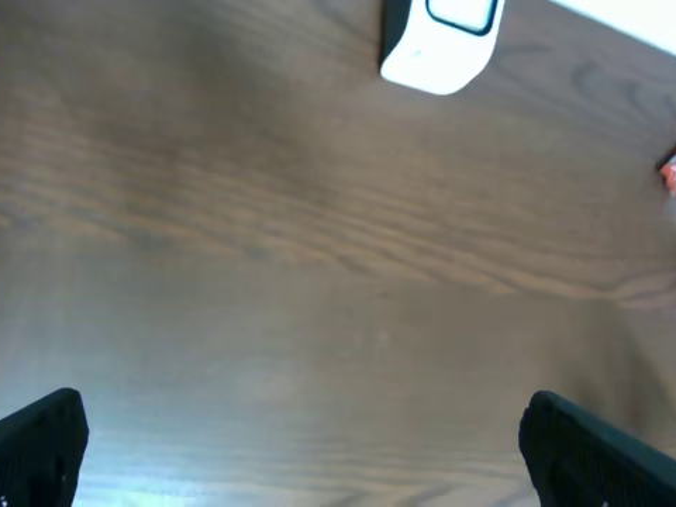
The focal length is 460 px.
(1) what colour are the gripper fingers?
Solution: black
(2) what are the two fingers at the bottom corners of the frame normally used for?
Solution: gripping and holding objects
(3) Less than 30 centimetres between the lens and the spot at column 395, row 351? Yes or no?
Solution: no
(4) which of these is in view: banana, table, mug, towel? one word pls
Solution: Table
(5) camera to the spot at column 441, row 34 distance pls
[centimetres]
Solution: about 38.9 centimetres
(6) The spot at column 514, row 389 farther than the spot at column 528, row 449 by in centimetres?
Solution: about 36.0 centimetres
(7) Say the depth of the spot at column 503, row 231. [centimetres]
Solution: about 47.6 centimetres
